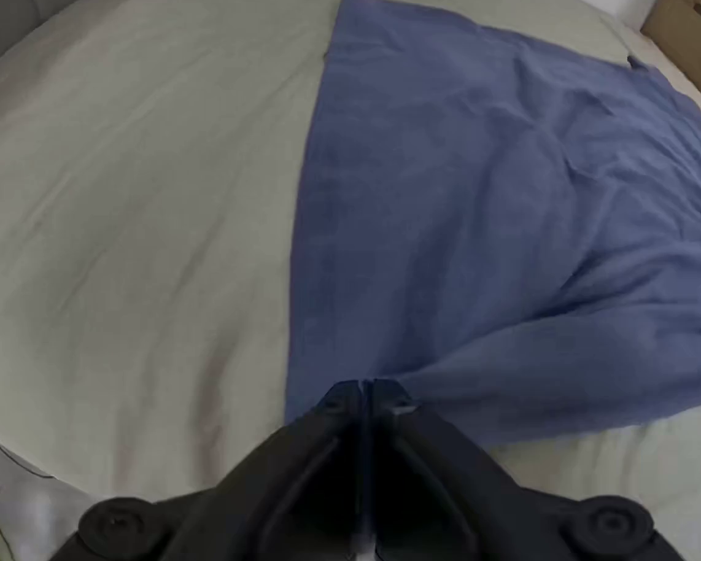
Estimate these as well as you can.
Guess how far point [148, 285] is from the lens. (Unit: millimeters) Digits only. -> 147
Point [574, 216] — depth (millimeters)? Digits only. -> 182
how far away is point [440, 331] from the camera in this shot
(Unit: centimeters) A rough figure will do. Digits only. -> 15
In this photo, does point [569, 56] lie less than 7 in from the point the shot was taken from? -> no
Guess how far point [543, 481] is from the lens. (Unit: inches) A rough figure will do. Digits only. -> 5
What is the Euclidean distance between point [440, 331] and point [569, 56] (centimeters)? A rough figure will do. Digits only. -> 42
